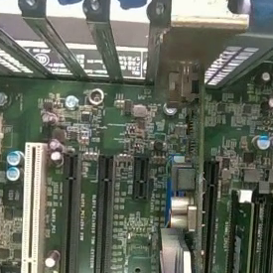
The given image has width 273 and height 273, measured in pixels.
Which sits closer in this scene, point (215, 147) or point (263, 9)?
point (263, 9)

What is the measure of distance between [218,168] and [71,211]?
91 millimetres

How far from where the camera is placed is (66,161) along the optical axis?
0.754 ft

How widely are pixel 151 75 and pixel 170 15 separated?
92mm

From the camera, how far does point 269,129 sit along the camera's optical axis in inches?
9.23

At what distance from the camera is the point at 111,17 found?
13.0 centimetres

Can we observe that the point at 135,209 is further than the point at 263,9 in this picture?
Yes

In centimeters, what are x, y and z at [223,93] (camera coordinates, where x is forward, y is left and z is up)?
(23.6, -5.3, 2.5)

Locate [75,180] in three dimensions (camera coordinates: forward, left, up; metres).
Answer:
(0.231, 0.036, -0.027)

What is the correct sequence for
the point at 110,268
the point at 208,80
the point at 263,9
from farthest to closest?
the point at 110,268, the point at 208,80, the point at 263,9

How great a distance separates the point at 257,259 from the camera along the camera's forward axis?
22.9 centimetres

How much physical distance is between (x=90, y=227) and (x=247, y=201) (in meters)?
0.093

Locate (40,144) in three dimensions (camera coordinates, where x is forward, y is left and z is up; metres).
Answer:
(0.223, 0.054, -0.005)

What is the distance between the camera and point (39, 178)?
22.3cm

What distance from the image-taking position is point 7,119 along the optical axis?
0.236 metres

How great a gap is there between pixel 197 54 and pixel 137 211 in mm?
115

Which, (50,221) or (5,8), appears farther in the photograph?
(50,221)

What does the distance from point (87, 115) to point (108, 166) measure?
3.2cm

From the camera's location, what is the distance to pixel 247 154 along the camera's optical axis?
0.233 meters

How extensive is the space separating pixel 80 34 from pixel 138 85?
0.091 m

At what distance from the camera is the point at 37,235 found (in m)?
0.221

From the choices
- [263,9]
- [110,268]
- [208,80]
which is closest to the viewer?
[263,9]

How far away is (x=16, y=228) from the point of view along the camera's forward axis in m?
0.232
